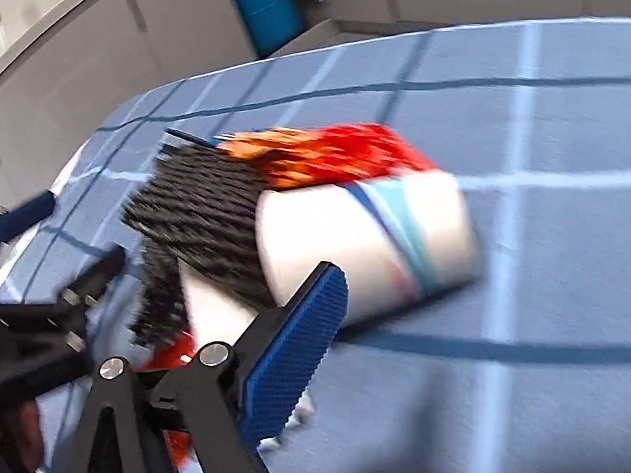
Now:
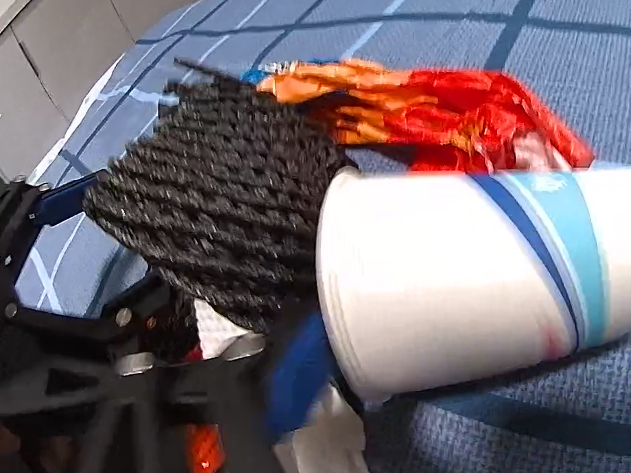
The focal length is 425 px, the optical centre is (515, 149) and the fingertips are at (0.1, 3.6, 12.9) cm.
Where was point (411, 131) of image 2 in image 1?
[321, 169]
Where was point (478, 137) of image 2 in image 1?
[364, 167]
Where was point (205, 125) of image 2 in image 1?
[189, 169]
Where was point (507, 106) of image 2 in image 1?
[380, 145]
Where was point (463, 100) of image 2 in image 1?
[352, 144]
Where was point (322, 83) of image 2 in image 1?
[261, 144]
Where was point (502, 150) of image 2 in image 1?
[380, 174]
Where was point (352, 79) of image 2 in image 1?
[281, 139]
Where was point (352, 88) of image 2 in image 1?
[281, 146]
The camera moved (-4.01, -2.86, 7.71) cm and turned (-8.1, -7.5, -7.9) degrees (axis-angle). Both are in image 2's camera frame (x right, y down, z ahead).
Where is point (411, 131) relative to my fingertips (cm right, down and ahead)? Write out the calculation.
Match in image 1: (321, 169)
Lens distortion: significant, but it mostly cancels in the depth
With the camera's turn undone = (321, 169) rotated by (8.1, 7.5, 7.9) degrees = (387, 87)
Shift in y = 87 − 131 = -44 px
Pixels from centre = 87 − 149 = -62 px
Depth = (focal length × move down − pixels from centre × move ahead) / shift = (425 × (-2.86) − (-62) × 7.71) / (-44) = (-1215.5 − (-478.02)) / (-44) = -737.48 / (-44) = 16.8 cm
Right of the camera = (x − centre x) × depth / focal length = (411 − 515) × 16.8 / 425 = -4.1 cm
Down from the camera = (y − centre y) × depth / focal length = (131 − 149) × 16.8 / 425 = -0.7 cm
Offset = (right, down, depth) − fingertips = (-4.1, -0.7, 16.8) − (0.1, 3.6, 12.9) = (-4.2, -4.3, 3.9) cm
Would closing now pinch that exact spot? no
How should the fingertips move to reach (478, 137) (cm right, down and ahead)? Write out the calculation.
Match in image 1: (364, 167)
Lens distortion: too large to triangulate
Estimated depth ≈ 15.8 cm
Right of the camera = (x − centre x) × depth / focal length = (478 − 515) × 15.8 / 425 = -1.4 cm
Down from the camera = (y − centre y) × depth / focal length = (137 − 149) × 15.8 / 425 = -0.4 cm
Offset = (right, down, depth) − fingertips = (-1.4, -0.4, 15.8) − (0.1, 3.6, 12.9) = (-1.5, -4.0, 2.9) cm
Would closing now pinch that exact spot? no
